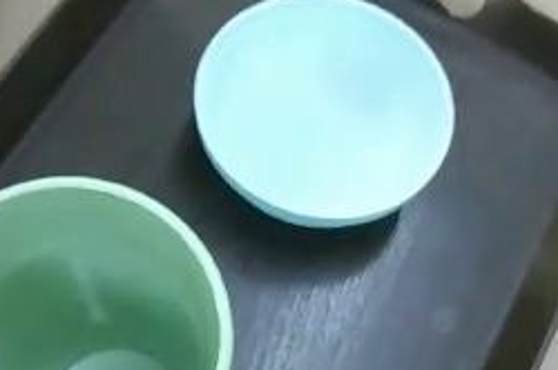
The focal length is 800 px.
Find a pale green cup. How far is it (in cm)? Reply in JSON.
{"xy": [63, 335], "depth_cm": 32.1}
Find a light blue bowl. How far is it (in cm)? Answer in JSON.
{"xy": [322, 96], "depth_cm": 35.1}
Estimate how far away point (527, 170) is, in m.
0.39
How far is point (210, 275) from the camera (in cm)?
20.0
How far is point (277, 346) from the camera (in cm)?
36.2
